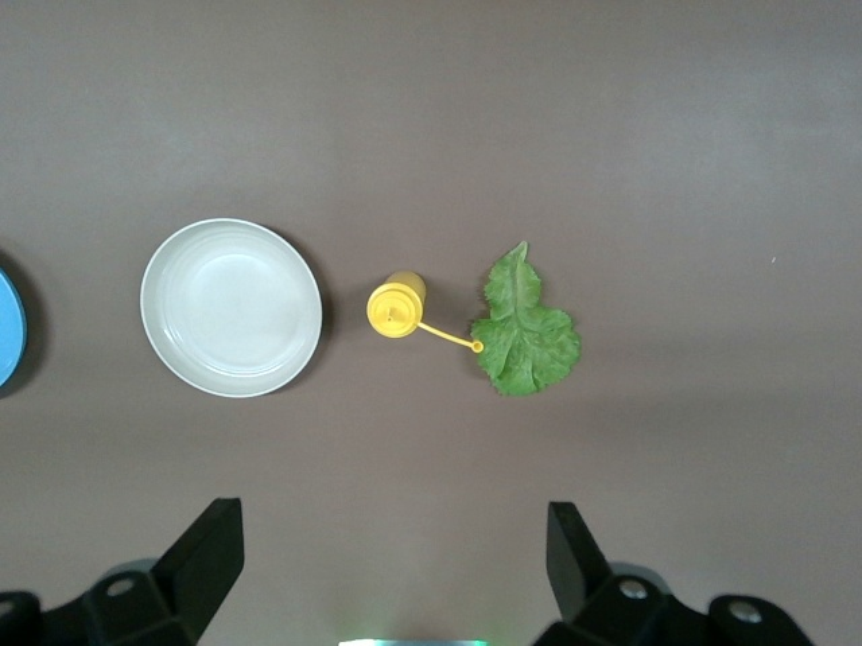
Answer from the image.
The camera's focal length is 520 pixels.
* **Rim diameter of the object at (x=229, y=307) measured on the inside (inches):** 7.3
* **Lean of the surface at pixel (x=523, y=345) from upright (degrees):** 86
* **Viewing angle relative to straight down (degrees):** 11
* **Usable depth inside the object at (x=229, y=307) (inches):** 0.8
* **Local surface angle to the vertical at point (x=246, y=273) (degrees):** 89
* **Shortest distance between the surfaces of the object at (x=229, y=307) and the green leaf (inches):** 6.5
